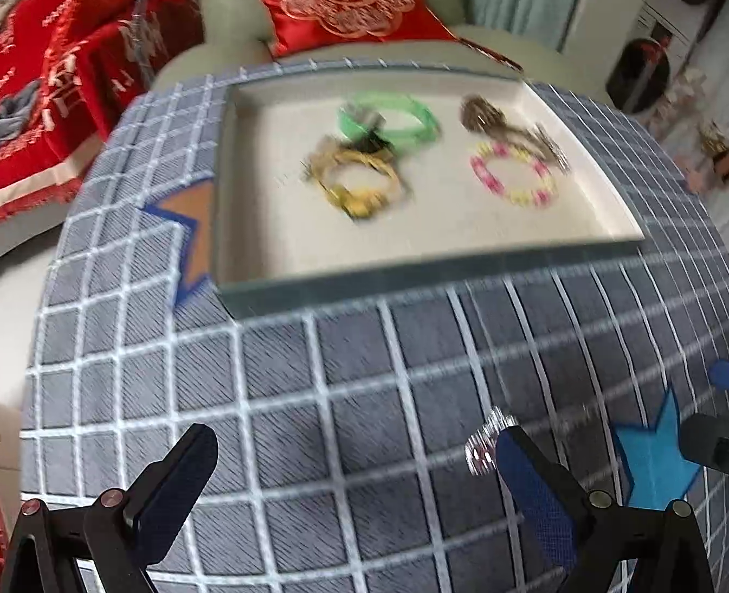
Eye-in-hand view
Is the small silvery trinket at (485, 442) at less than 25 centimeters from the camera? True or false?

true

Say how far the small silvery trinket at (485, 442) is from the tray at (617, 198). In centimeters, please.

Just about 22 centimeters.

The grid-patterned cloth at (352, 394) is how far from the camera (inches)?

6 inches.

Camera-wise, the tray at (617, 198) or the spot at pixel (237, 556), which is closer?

That's the spot at pixel (237, 556).

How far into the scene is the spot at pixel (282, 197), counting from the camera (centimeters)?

20 centimeters, roughly.

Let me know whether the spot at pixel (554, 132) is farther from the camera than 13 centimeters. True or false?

true

